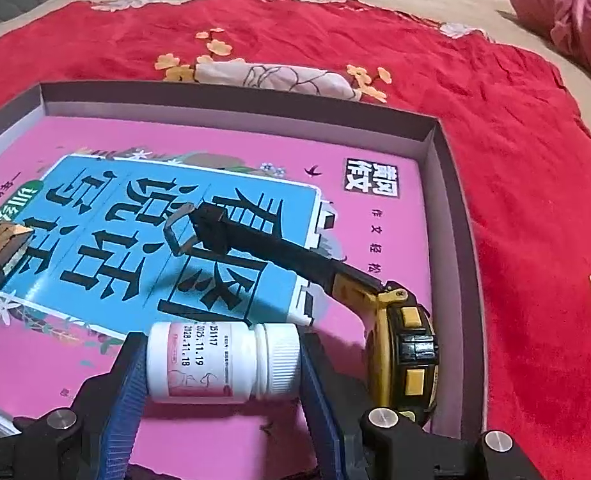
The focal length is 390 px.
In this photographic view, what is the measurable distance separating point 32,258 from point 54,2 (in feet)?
2.831

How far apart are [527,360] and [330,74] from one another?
25.4 centimetres

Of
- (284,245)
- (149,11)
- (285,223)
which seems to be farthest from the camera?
(149,11)

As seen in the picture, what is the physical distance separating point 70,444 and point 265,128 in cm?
22.1

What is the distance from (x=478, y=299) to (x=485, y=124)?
0.227 metres

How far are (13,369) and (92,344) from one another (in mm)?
36

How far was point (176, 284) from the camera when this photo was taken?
0.520 ft

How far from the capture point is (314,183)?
21.7 cm

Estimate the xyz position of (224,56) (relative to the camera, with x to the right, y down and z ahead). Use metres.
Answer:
(-0.063, -0.177, 0.347)

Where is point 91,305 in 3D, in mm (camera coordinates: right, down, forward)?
(-83, 27, 146)

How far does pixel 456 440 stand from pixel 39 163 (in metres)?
0.268

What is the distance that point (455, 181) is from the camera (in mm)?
181

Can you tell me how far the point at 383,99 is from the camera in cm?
31.9

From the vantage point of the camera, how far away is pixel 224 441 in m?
0.115

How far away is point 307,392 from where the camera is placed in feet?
0.323

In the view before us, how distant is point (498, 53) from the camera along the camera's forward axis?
420 mm

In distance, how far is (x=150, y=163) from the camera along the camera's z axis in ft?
0.725

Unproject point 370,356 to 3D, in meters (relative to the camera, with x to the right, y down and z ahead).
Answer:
(0.024, 0.036, 0.117)

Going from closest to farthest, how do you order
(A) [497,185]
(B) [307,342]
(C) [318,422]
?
(C) [318,422] → (B) [307,342] → (A) [497,185]

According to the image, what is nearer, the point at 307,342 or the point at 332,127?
the point at 307,342

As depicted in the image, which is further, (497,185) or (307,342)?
(497,185)

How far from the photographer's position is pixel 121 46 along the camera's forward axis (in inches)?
15.04

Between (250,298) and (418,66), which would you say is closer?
(250,298)
